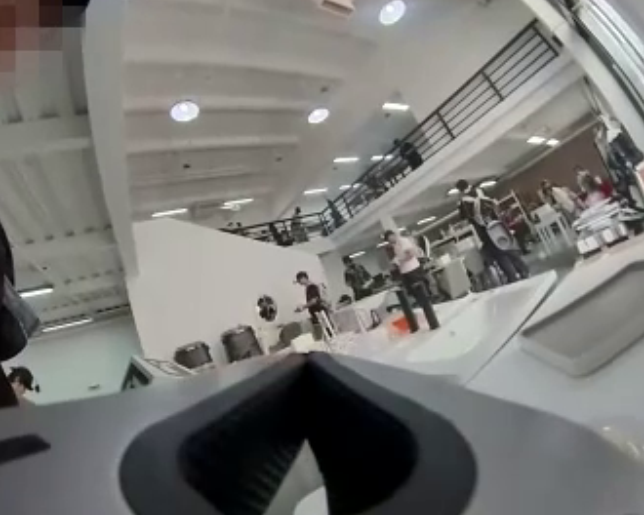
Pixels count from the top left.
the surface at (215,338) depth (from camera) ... 14.4 feet
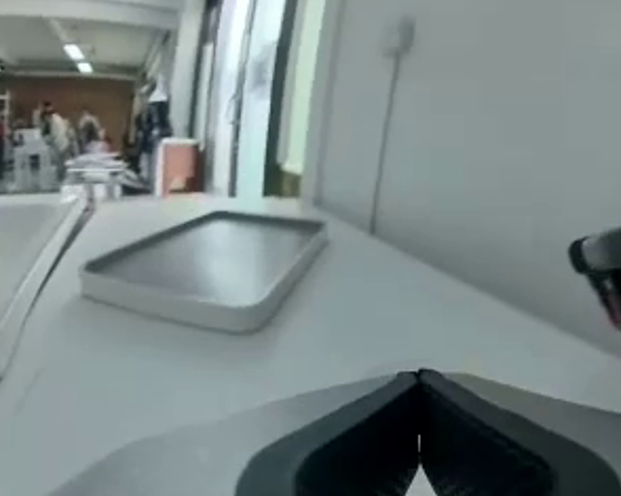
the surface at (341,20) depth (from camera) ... 3.0 feet
